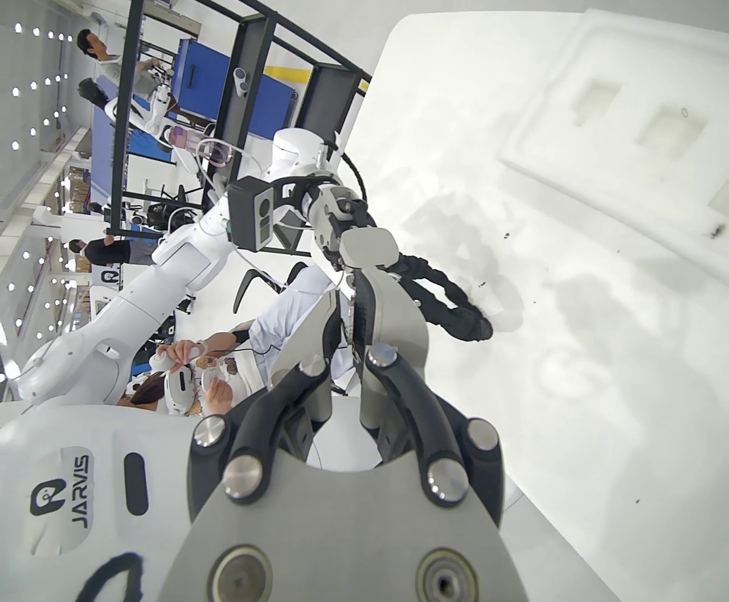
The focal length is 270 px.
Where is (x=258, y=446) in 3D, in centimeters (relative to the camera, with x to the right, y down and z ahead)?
(-2.2, 3.7, 6.3)

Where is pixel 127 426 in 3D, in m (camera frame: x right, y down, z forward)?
(-0.271, 0.165, 0.313)

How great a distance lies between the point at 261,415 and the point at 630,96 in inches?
18.68

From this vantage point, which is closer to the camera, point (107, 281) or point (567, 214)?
point (567, 214)

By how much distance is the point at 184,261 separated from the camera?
46.9cm

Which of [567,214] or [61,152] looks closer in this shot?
[567,214]

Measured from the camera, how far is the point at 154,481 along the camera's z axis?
280mm

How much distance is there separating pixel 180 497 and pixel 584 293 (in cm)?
54.0

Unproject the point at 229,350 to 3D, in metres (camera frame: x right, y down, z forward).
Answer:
(-0.465, 0.228, 1.014)

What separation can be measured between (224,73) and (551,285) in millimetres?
2195

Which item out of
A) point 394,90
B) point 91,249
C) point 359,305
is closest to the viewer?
point 359,305

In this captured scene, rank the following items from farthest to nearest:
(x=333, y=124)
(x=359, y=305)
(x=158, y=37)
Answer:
(x=158, y=37), (x=333, y=124), (x=359, y=305)

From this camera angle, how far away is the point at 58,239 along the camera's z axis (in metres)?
4.61

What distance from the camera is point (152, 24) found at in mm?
3712

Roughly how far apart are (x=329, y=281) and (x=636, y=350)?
0.77 m

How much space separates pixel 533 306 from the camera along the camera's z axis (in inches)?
14.96

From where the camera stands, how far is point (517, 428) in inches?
15.32

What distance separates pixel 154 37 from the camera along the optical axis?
12.341ft

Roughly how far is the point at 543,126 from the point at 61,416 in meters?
0.69

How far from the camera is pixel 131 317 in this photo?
0.45 m

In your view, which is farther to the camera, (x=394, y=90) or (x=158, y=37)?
(x=158, y=37)

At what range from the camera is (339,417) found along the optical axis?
20.89 inches
